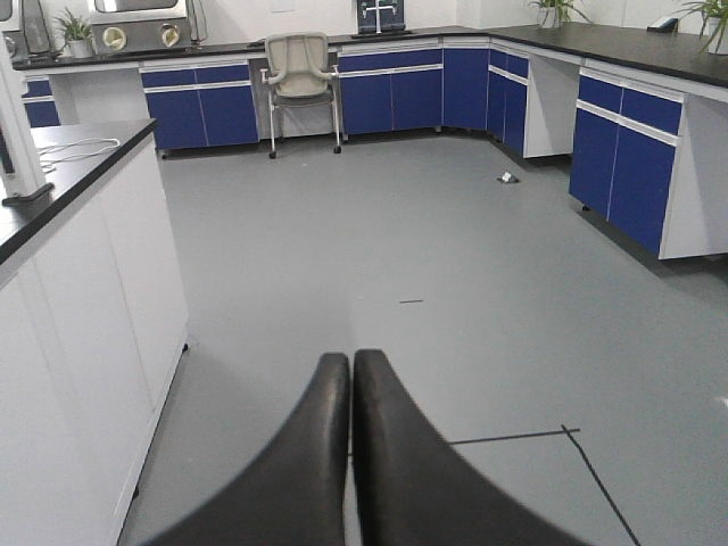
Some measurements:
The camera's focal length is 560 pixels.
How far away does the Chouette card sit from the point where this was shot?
I can't tell, because I don't see any Chouette card.

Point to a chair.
(302, 68)

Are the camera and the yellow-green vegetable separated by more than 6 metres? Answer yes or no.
I can't tell, because I don't see any yellow-green vegetable.

